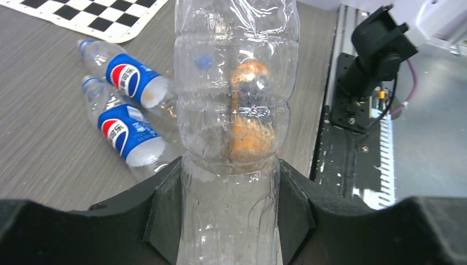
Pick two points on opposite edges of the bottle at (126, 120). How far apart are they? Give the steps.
Real size ≈ 5.9 cm
Edge pixels: (106, 137), (139, 110)
Size in the image = sqrt((139 - 106)^2 + (137 - 110)^2) = 43 px
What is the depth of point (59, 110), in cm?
36.9
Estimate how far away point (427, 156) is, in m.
0.418
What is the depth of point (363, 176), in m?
0.378
